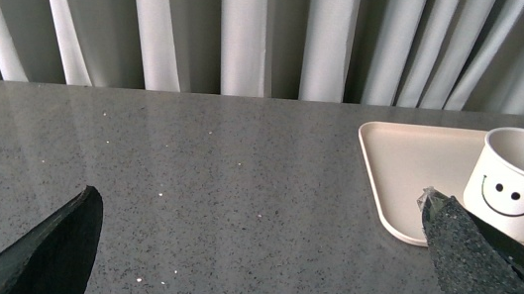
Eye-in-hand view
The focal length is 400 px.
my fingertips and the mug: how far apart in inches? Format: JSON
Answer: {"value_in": 15.4}
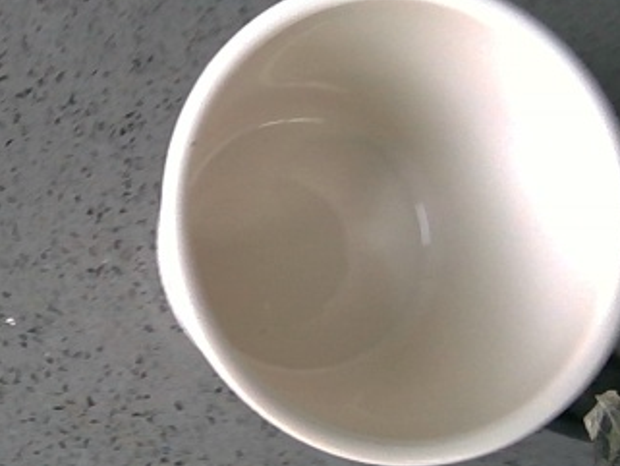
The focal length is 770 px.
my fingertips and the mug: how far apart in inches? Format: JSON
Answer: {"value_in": 5.5}
